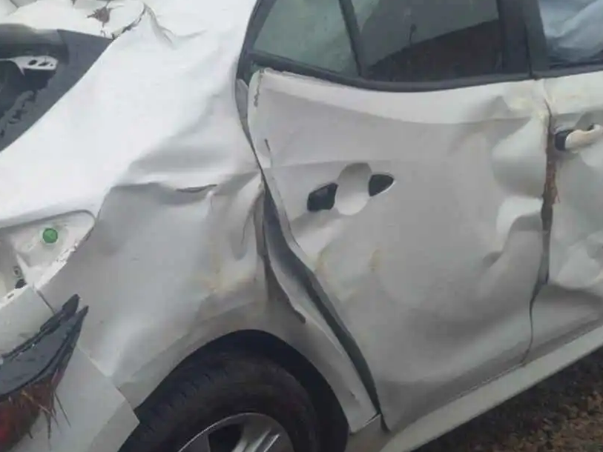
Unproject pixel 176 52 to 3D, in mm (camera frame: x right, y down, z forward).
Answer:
(-247, -342, 2000)

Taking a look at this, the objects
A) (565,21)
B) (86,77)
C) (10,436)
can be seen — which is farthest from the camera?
(565,21)

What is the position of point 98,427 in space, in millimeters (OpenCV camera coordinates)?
(-348, 347, 1725)

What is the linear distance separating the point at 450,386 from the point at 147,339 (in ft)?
3.42

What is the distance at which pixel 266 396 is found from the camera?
2078 millimetres

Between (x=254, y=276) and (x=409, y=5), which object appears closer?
(x=254, y=276)

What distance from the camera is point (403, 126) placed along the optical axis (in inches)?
90.6

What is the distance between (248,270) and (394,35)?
791 millimetres

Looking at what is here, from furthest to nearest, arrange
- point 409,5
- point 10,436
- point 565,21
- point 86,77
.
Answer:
point 565,21
point 409,5
point 86,77
point 10,436

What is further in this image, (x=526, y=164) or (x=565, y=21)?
(x=565, y=21)

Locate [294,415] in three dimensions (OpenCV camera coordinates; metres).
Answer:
(-0.02, 0.40, 2.17)

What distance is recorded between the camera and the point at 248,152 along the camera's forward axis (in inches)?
77.7

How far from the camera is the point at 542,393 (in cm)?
352

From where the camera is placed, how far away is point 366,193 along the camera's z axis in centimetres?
220

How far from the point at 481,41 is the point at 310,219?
0.86m

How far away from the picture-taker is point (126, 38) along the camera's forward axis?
201cm

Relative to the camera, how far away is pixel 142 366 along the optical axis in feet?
5.86

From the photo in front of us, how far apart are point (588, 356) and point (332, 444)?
61.3 inches

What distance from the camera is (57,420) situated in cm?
166

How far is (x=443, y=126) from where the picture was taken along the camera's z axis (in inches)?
94.1

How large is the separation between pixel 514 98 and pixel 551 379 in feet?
4.39

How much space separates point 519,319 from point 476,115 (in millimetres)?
593
